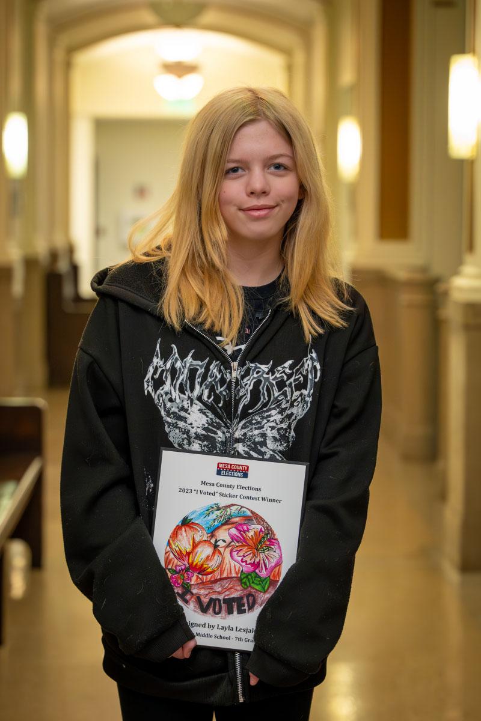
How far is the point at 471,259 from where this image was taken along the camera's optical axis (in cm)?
518

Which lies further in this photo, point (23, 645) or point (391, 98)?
point (391, 98)

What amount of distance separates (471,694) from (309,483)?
7.04 feet

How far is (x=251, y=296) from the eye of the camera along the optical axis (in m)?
1.96

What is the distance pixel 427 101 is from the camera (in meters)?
8.30

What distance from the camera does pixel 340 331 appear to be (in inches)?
75.8

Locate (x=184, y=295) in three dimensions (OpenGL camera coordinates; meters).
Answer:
(-0.10, 0.12, -1.89)

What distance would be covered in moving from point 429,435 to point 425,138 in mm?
2438

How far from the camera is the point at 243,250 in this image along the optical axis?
6.42 feet

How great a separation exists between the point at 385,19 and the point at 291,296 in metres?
7.52

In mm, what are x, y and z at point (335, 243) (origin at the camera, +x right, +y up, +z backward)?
(193, 237, -2086)

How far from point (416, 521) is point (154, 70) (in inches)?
566

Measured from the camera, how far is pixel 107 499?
1.85 metres

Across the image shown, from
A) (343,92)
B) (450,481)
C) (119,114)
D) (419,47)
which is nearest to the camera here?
(450,481)

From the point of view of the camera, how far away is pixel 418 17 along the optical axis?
324 inches

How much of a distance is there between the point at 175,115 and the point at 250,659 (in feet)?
60.5

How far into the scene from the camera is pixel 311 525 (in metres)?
1.82

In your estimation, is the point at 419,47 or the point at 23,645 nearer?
the point at 23,645

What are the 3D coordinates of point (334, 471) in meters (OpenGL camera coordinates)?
(0.17, -0.20, -1.88)

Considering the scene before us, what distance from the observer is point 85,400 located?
184 centimetres

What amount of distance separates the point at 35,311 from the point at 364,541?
7.01m

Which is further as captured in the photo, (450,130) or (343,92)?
(343,92)

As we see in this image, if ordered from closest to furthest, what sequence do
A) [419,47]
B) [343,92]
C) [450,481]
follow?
1. [450,481]
2. [419,47]
3. [343,92]
